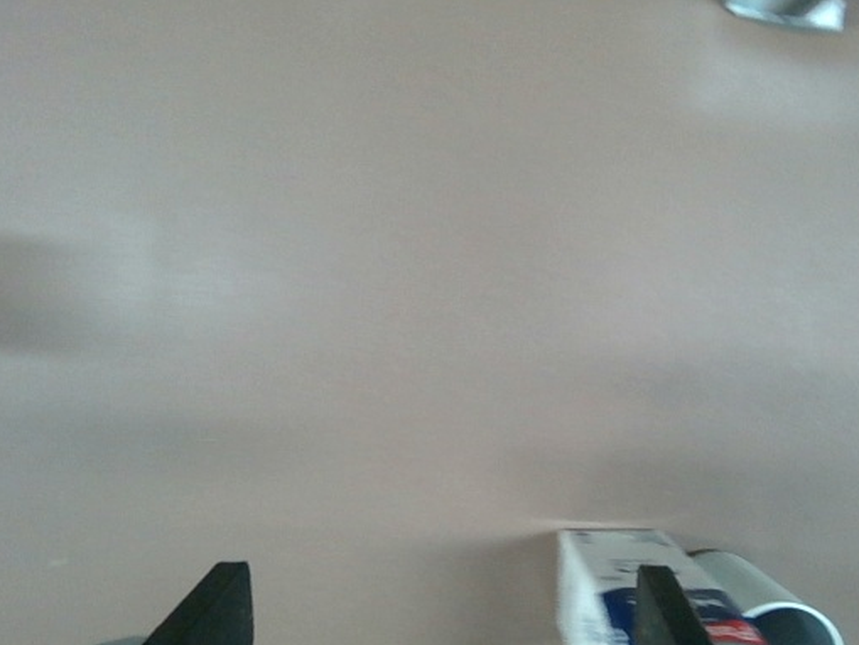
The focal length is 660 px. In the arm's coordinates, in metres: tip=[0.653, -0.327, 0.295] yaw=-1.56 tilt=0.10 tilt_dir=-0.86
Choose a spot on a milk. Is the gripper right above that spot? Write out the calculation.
Milk: pixel (603, 612)
Going straight down, the gripper lands at: (438, 435)
Offset right in the picture: about 0.089 m
Offset up in the picture: about -0.086 m
Picture right, in the arm's axes = (cos(yaw), sin(yaw)) = (cos(-1.56), sin(-1.56)) = (0.011, -1.000)
Picture up, in the arm's axes = (-sin(yaw), cos(yaw)) = (1.000, 0.011)
Move = offset right * picture right + offset up * picture up = 0.089 * (0.011, -1.000) + (-0.086) * (1.000, 0.011) = (-0.085, -0.090) m
New position = tip + move = (0.653, -0.327) + (-0.085, -0.090) = (0.568, -0.417) m
Length of the move = sqrt((-0.085)^2 + (-0.090)^2) = 0.124 m
Lined up (within 0.02 m)? 0.124 >= 0.02, so no
